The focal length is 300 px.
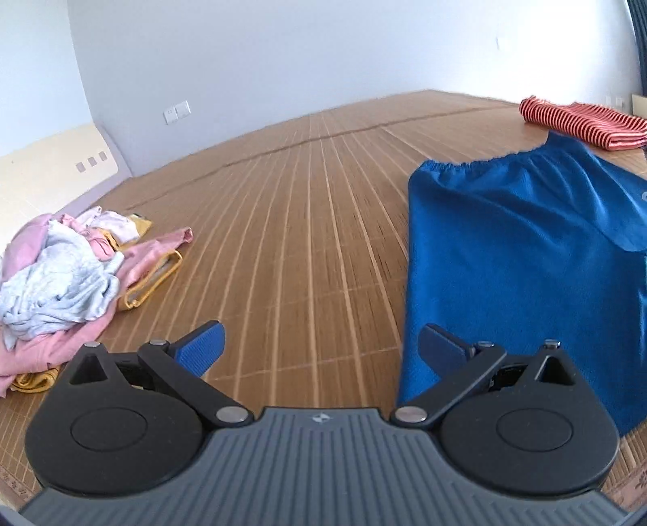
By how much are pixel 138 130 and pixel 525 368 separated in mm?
2043

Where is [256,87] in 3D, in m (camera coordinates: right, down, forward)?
(-0.376, -0.953, 1.455)

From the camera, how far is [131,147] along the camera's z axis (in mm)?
1533

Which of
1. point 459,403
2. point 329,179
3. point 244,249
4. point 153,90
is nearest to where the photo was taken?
point 459,403

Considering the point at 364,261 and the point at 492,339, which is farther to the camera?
the point at 364,261

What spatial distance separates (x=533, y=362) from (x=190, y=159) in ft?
4.886

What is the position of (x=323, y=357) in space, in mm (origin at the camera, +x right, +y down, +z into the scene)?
(0, 66, 193)

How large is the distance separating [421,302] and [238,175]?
22.70 inches

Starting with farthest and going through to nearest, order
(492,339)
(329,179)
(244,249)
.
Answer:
(329,179), (244,249), (492,339)

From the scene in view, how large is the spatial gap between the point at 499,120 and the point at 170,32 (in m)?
1.756

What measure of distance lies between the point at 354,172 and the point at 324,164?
0.098 metres

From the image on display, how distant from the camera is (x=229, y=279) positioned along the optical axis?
0.298 meters

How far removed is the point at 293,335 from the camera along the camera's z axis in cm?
21.5

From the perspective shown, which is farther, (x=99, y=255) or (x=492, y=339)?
(x=99, y=255)

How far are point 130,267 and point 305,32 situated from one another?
158.7cm

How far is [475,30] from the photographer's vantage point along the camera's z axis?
1284 millimetres

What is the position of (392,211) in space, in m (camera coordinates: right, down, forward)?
(0.077, -0.054, 0.331)

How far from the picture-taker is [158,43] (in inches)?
48.26

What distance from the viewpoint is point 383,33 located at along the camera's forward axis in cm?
132.0

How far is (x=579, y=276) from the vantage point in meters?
0.170

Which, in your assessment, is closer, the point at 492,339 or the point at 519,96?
the point at 492,339

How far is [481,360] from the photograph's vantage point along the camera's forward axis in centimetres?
8.0

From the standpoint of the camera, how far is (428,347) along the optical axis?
0.123 m
